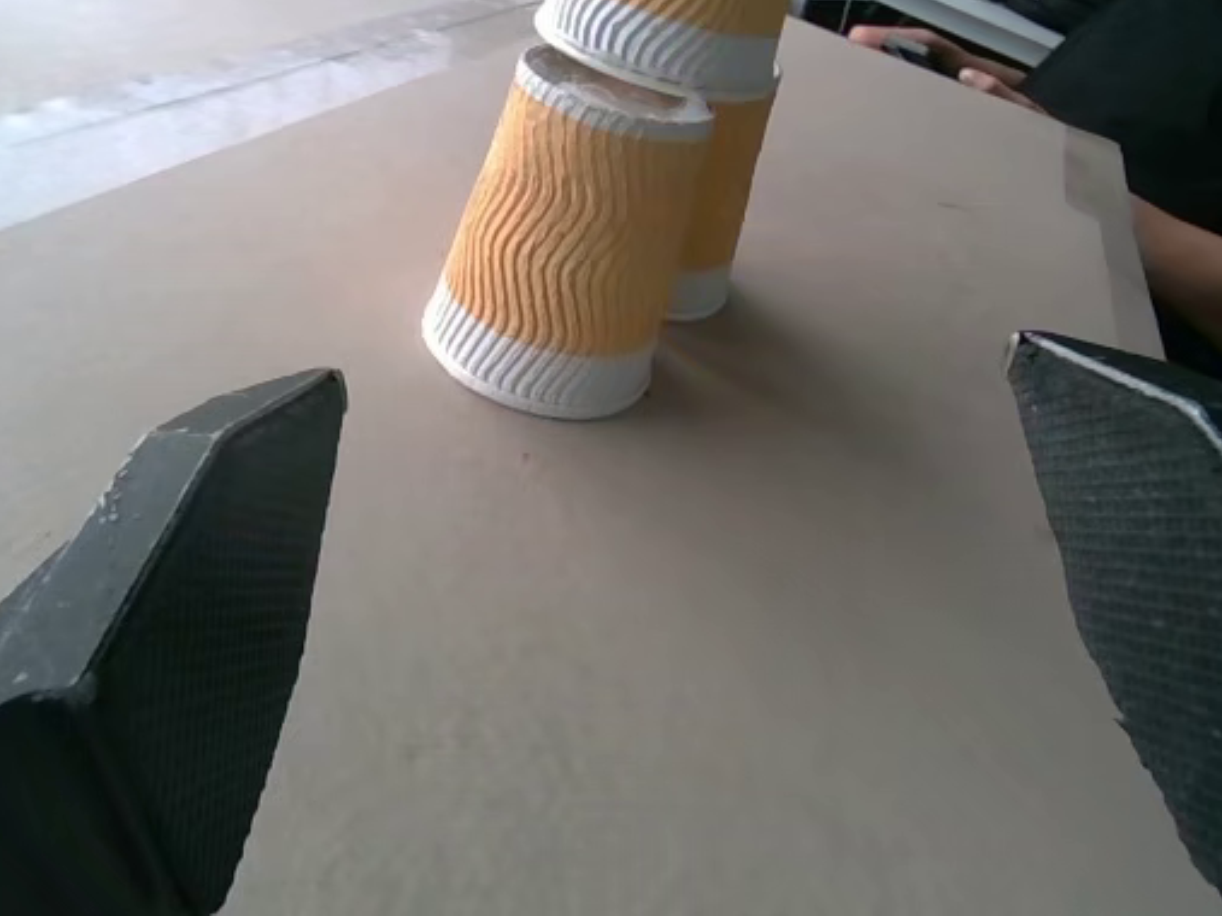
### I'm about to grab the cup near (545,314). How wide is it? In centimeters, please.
about 5.8 centimeters

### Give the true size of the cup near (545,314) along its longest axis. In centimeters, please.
about 9.4 centimeters

